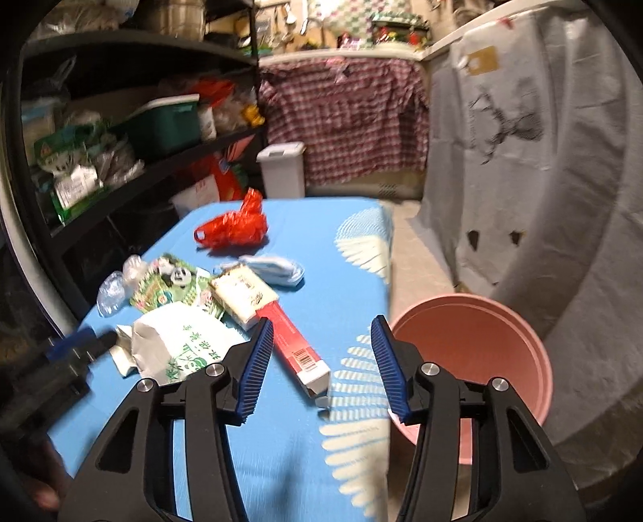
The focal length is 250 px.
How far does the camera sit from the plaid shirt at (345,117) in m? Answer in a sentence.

The plaid shirt at (345,117) sits about 1.038 meters away.

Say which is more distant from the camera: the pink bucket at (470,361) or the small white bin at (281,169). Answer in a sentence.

The small white bin sits farther back.

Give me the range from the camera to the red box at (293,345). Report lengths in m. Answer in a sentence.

It's roughly 0.211 meters from the lens.

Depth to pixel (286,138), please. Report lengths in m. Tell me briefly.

1.132 meters from the camera.

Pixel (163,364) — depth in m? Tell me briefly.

Maybe 0.174 meters.

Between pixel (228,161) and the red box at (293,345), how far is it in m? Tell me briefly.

0.936 meters or so.

